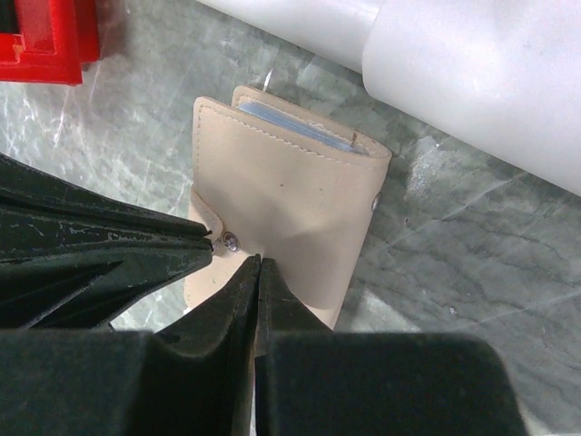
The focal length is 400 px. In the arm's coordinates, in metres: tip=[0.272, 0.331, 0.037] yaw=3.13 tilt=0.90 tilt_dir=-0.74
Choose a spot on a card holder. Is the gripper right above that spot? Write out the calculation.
Card holder: pixel (291, 172)
Where the gripper would land: (304, 246)
Error right in the picture: about 0.012 m (as if seen from straight overhead; perspective puts the point's pixel left of the landing spot)
Error up in the picture: about 0.037 m
Picture right, in the arm's axes = (cos(yaw), sin(yaw)) = (cos(3.13), sin(3.13)) = (-1.000, 0.012)
Picture up, in the arm's axes = (-sin(yaw), cos(yaw)) = (-0.012, -1.000)
Move = error right * picture right + error up * picture up = 0.012 * (-1.000, 0.012) + 0.037 * (-0.012, -1.000) = (-0.012, -0.037) m
Goal = tip + move = (0.272, 0.331) + (-0.012, -0.037) = (0.260, 0.294) m
Distance to move = sqrt((-0.012)^2 + (-0.037)^2) = 0.039 m
Lined up (within 0.02 m)? 0.039 >= 0.02, so no
